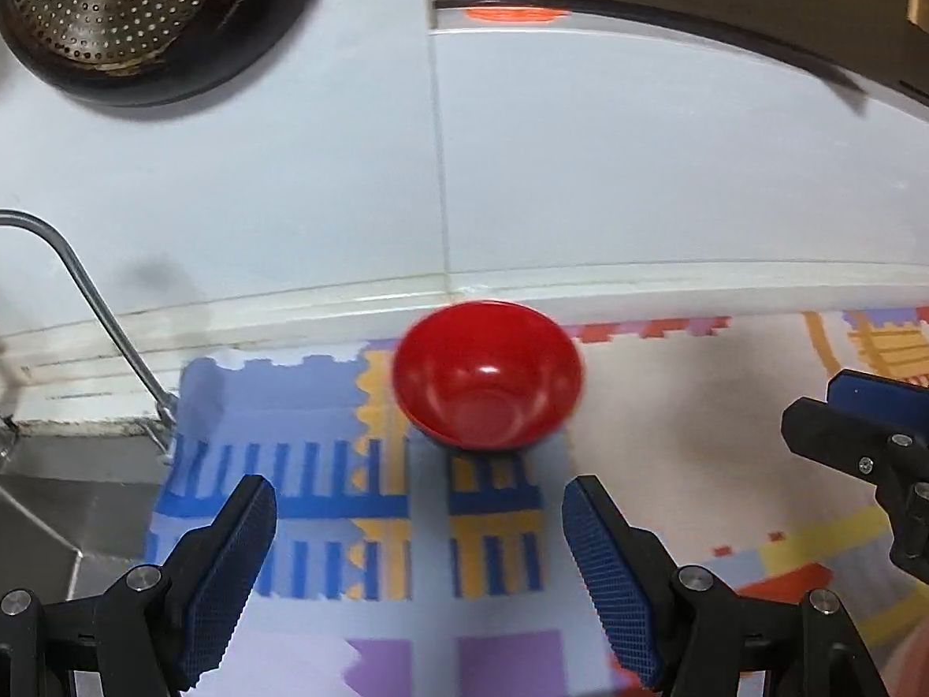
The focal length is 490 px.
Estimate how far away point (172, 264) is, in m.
0.340
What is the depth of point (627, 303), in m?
0.368
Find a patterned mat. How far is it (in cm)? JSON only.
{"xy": [299, 515], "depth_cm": 30.1}
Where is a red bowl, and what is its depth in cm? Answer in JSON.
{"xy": [488, 385], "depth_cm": 33.9}
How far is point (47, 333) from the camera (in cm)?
37.8
